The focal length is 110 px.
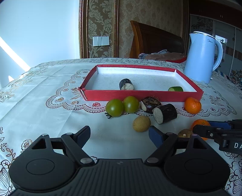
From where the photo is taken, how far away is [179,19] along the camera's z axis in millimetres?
1863

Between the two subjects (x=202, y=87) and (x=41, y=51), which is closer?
(x=202, y=87)

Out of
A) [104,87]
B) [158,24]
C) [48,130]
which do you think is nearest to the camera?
[48,130]

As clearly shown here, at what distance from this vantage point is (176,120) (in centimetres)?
20.8

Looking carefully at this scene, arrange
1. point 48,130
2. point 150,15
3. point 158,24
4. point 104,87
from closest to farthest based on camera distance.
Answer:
1. point 48,130
2. point 104,87
3. point 150,15
4. point 158,24

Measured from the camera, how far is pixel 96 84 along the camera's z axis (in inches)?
12.84

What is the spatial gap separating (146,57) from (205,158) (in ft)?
3.984

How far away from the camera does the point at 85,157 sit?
0.204 feet

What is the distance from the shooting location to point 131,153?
0.149 m

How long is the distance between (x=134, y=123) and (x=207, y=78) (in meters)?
0.465

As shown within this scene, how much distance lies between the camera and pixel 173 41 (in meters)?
1.788

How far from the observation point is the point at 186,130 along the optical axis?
0.535 feet

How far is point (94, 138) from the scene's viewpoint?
16.9cm

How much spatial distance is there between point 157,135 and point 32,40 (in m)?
0.973

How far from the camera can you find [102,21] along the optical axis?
0.829 meters

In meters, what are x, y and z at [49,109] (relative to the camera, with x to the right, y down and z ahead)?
(-0.160, 0.022, 0.221)

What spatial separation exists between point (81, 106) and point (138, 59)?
0.519 meters

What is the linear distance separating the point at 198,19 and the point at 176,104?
3863 mm

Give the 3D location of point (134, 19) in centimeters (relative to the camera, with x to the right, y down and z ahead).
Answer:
(17.5, -97.5, 110.2)

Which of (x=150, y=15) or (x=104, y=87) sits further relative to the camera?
(x=150, y=15)

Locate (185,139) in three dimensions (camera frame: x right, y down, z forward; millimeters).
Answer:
(59, 36, 85)

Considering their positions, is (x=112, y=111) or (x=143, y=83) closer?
(x=112, y=111)

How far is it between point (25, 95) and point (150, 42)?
1.428m
